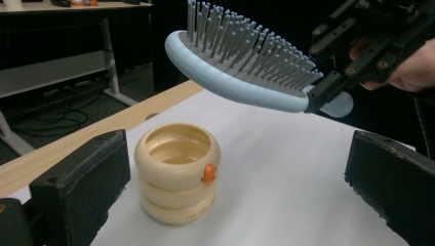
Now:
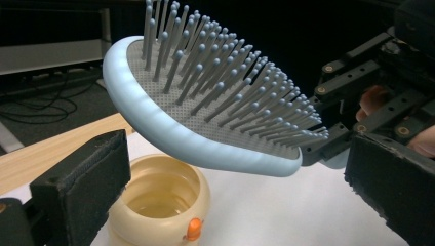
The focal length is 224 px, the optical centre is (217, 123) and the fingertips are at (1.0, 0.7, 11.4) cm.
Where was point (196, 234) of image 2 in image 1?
[211, 177]
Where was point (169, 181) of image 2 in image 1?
[185, 147]
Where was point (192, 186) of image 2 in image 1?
[203, 147]
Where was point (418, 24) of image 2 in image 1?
out of view
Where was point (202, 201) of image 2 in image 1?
[214, 152]
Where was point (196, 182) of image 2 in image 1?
[207, 144]
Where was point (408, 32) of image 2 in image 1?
out of view
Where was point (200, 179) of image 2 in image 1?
[210, 138]
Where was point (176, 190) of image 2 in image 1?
[191, 154]
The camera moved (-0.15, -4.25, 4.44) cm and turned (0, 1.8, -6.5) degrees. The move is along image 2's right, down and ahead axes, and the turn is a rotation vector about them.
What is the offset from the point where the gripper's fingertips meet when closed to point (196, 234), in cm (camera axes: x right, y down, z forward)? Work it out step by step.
In image 1: (211, 177)
Lens distortion: small
Without the rotation = (211, 177) rotated by (0, -1.8, 6.5) degrees = (198, 176)
Parallax in y = 176 - 234 = -58 px
Pixels from centre = 176 - 123 = 53 px
Depth = (focal length * move down - pixels from centre * move ahead) / parallax = (224 * (-4.25) - 53 * 4.44) / (-58) = (-952 - 235.32) / (-58) = -1187.32 / (-58) = 20.5 cm
Right of the camera ≈ -2.0 cm
Down from the camera ≈ 10.3 cm
From the fingertips = (right, down, depth) - fingertips = (-2.0, 10.3, 20.5) - (1.0, 0.7, 11.4) = (-3.0, 9.6, 9.1) cm
Between the fingers? no
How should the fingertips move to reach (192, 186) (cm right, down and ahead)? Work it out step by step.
In image 1: (203, 147)
Lens distortion: small
Without the rotation = (203, 147) rotated by (0, -1.8, 6.5) degrees = (193, 145)
Parallax in y = 145 - 186 = -41 px
Pixels from centre = 145 - 123 = 22 px
Depth = (focal length * move down - pixels from centre * move ahead) / parallax = (224 * (-4.25) - 22 * 4.44) / (-41) = (-952 - 97.68) / (-41) = -1049.68 / (-41) = 25.6 cm
Right of the camera = (x - centre x) * depth / focal length = (192 - 217) * 25.6 / 224 = -2.9 cm
Down from the camera = (y - centre y) * depth / focal length = (186 - 123) * 25.6 / 224 = 7.2 cm
From the fingertips = (right, down, depth) - fingertips = (-2.9, 7.2, 25.6) - (1.0, 0.7, 11.4) = (-3.9, 6.5, 14.2) cm
Between the fingers? no
